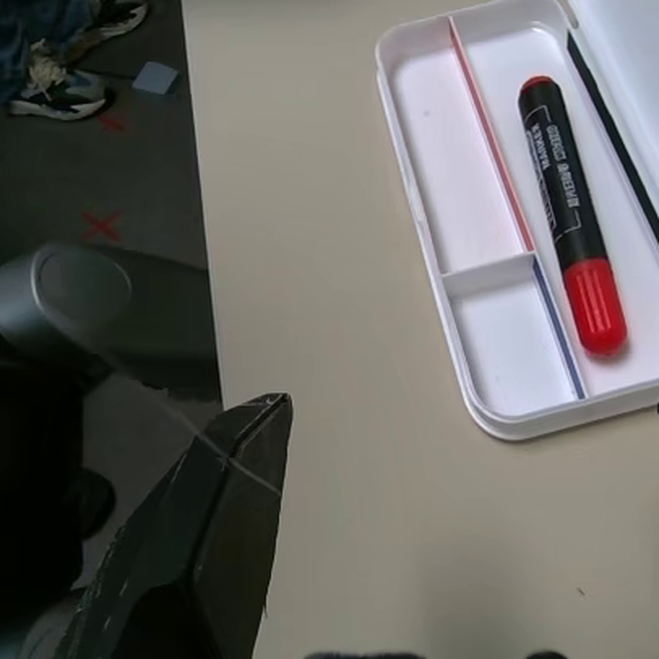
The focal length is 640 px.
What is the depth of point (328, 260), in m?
0.255
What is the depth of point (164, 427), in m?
1.061
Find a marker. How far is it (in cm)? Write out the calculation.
Pixel: (583, 257)
Edges: (549, 221), (593, 210)
Size in the image = √((593 − 549)² + (221 − 210)²) = 45 px
Real size ≈ 1.6 cm
Depth = focal length × real size / size in the image = 640 × 1.6 / 45 = 22.8 cm
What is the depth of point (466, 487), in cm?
21.3
